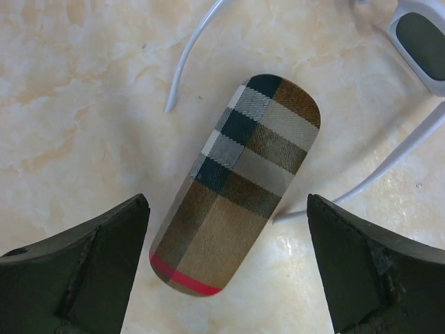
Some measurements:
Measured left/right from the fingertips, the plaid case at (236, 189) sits 0.5 centimetres to the right.
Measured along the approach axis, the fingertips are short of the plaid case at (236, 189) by 1.5 centimetres.
